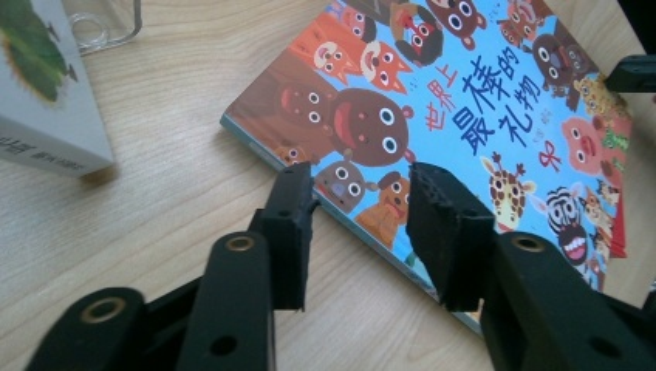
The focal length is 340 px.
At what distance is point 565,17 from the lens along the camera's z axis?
33.6cm

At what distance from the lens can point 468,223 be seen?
0.07 m

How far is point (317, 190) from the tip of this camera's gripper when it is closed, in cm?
4.2

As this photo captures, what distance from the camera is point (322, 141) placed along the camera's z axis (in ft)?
0.52

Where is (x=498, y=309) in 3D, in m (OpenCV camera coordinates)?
(0.037, 0.027, 0.072)

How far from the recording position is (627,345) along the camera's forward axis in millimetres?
47

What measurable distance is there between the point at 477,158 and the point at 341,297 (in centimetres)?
11.6

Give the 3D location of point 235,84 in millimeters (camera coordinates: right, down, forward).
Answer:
(-46, -51, 168)

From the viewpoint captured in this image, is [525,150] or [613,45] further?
[613,45]

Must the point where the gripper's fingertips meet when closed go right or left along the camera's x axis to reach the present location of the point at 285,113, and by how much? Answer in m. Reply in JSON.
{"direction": "left", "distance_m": 0.029}

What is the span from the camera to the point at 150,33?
0.15 m

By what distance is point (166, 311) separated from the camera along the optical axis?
2.60 inches

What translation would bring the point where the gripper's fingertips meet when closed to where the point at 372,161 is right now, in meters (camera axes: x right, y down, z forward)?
(0.012, -0.014, 0.056)

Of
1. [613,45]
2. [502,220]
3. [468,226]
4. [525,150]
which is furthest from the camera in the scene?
[613,45]

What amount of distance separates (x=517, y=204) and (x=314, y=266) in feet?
0.44

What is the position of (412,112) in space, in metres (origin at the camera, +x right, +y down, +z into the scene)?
(0.047, -0.041, 0.186)

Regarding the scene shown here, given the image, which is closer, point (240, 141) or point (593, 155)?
point (240, 141)

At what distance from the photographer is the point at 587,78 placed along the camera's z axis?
282 millimetres

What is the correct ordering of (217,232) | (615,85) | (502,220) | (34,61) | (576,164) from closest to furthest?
(34,61) < (217,232) < (502,220) < (576,164) < (615,85)

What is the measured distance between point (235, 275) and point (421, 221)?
0.186 feet

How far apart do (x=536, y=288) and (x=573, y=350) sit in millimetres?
13

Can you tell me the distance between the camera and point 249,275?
0.06 m

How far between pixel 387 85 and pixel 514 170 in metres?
0.10

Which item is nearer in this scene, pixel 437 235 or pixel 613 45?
pixel 437 235

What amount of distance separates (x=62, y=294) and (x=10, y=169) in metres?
0.05

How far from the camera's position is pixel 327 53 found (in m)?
0.17

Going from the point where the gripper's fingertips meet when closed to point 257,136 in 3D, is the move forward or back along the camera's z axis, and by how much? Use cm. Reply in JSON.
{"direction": "forward", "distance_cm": 3.3}
